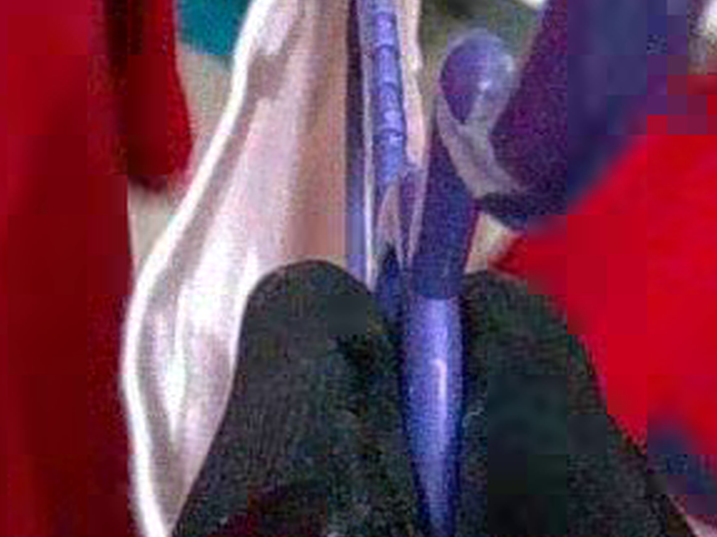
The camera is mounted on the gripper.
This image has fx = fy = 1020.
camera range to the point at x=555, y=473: 6.7 centimeters
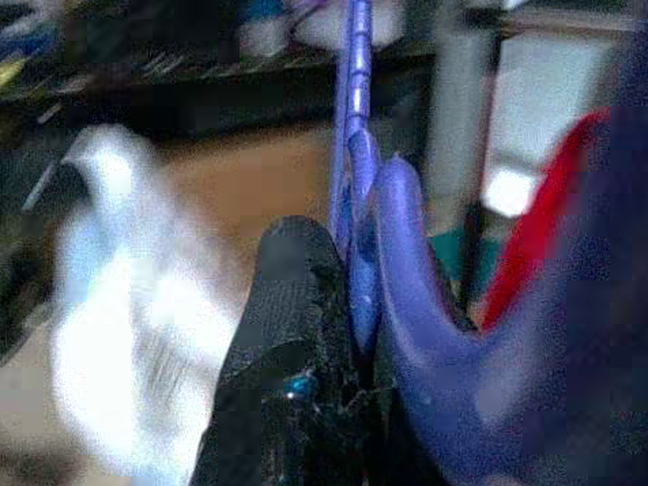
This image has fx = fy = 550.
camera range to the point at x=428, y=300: 6.5 centimeters
